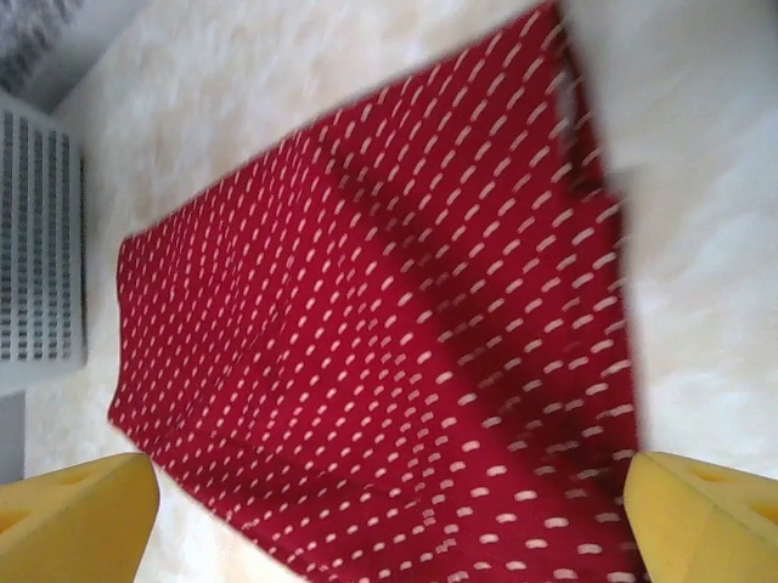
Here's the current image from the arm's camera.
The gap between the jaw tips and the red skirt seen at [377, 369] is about 14.4 cm.
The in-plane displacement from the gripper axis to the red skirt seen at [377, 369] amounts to 0.6 cm to the left and 6.3 cm down.
